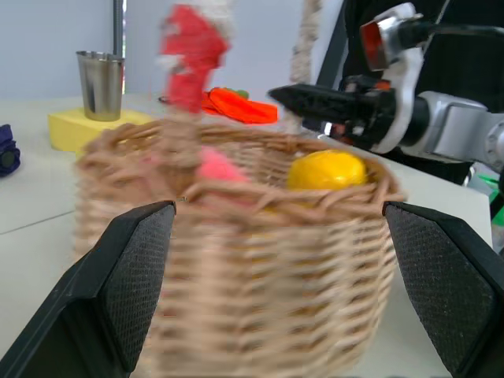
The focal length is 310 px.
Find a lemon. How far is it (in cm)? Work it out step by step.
Location: (327, 169)
Endpoints: (290, 170), (365, 170)
Size in pixels = 365 - 290 = 75 px
Physical size ~ 5.1 cm
Depth = focal length * physical size / size in pixels = 310 * 5.1 / 75 = 21.1 cm
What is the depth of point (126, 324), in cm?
6.7
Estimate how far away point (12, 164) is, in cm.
34.6
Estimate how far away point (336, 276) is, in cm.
14.6
